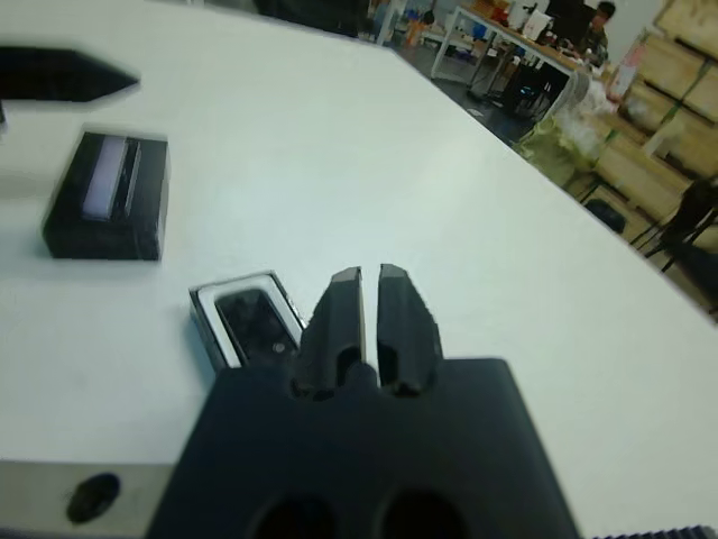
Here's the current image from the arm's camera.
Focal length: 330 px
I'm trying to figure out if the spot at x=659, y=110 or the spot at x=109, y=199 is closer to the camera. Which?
The spot at x=109, y=199.
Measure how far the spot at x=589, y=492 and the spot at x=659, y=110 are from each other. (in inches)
107.6 inches.
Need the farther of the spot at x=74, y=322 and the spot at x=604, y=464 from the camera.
The spot at x=604, y=464.
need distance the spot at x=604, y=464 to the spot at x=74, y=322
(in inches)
13.0 inches.
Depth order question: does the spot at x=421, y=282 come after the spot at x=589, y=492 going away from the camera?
Yes.
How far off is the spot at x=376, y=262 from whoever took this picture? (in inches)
10.8 inches.
